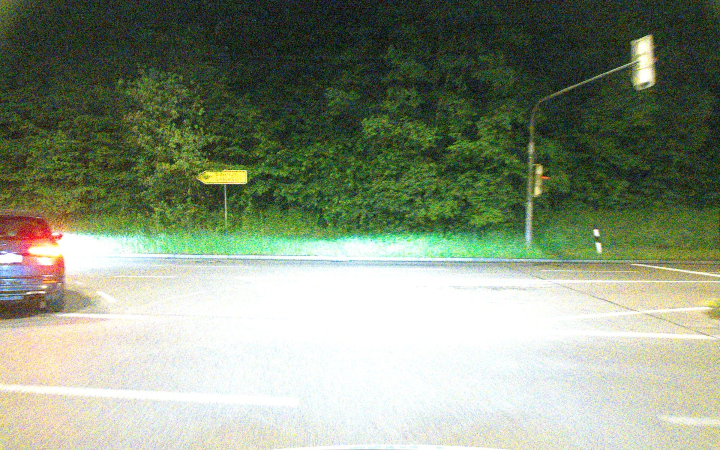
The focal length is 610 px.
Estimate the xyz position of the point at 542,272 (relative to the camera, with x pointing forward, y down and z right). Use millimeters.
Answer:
(17670, 1427, 5161)

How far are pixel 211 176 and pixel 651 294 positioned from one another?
16815 millimetres

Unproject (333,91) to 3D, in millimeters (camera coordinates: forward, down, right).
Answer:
(23283, -4761, -1264)

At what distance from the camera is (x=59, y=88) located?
2612cm

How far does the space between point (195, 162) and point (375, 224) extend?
7.38m

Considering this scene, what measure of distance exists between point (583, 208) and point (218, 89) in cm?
1661

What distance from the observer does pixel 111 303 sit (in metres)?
10.7

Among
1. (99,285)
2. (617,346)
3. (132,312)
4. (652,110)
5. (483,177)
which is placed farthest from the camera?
(652,110)

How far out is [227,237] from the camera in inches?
928

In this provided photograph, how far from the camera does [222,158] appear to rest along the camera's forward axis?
25839mm

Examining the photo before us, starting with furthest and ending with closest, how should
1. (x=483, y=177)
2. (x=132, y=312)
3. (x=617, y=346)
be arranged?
1. (x=483, y=177)
2. (x=132, y=312)
3. (x=617, y=346)

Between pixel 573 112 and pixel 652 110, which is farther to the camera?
pixel 573 112

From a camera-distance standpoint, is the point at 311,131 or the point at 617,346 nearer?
the point at 617,346

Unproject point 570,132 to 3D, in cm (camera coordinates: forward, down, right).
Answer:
(2784, -391, 940)

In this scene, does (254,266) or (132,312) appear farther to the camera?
(254,266)

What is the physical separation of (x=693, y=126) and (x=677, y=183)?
2.90 metres

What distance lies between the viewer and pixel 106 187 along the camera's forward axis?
28.1 metres

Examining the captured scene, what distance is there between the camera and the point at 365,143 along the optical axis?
86.5 ft

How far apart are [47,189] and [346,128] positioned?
42.5 feet

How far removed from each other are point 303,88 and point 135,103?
711 cm

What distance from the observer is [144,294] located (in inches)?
479

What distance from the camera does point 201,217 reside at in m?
24.3

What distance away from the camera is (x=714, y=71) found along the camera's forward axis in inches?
973
